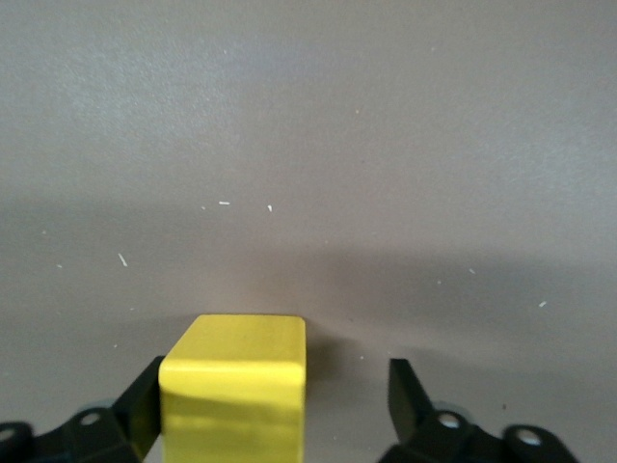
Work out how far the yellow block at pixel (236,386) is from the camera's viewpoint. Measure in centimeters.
That's 12.7 cm.
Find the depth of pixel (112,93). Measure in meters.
Roughly 0.160 m.
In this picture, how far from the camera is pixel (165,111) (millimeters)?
Roughly 161 mm.
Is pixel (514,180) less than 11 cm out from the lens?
No
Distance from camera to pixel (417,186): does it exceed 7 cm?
Yes
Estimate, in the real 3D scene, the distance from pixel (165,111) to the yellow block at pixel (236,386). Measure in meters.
Roughly 0.116 m in a straight line.
